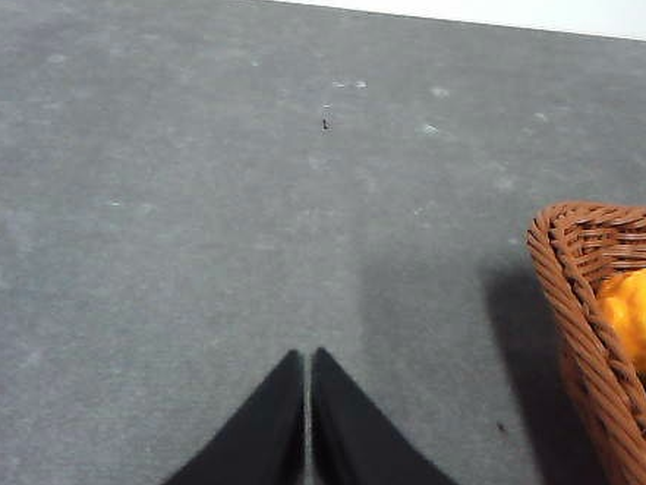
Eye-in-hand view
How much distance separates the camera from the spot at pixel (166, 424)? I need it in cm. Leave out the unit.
25.9
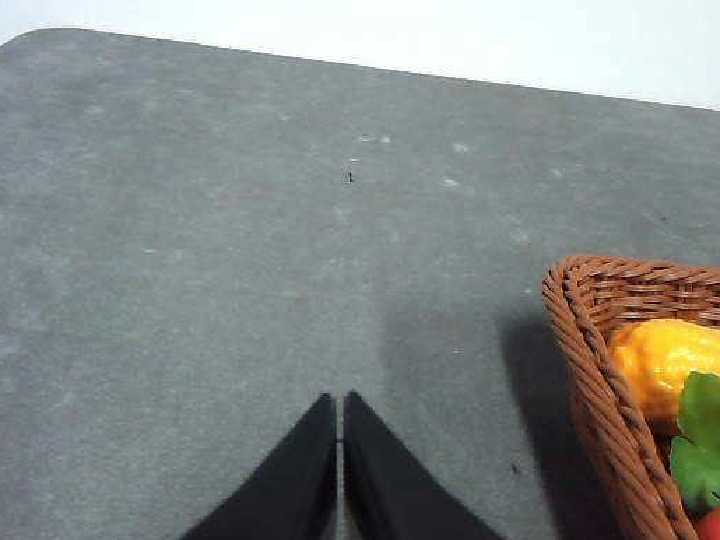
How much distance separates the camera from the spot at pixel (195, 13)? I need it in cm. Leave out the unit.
69.5
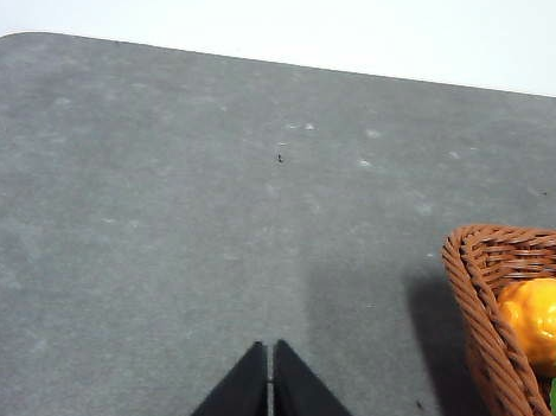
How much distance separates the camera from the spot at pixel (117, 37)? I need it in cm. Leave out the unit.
72.6
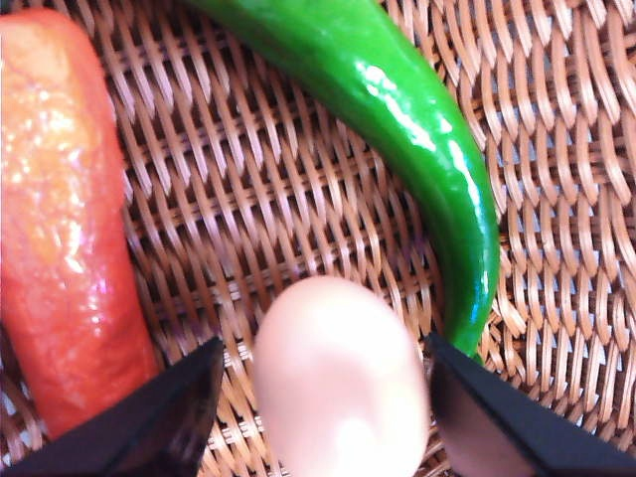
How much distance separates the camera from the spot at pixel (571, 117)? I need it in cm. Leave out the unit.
12.0
